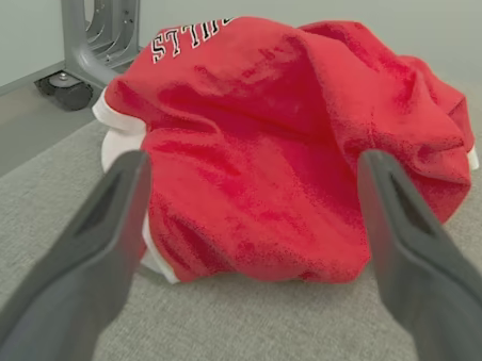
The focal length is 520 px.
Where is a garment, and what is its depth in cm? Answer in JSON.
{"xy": [253, 99], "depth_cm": 26.3}
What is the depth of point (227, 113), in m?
0.274
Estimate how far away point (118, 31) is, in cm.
102.0
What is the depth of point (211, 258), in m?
0.231
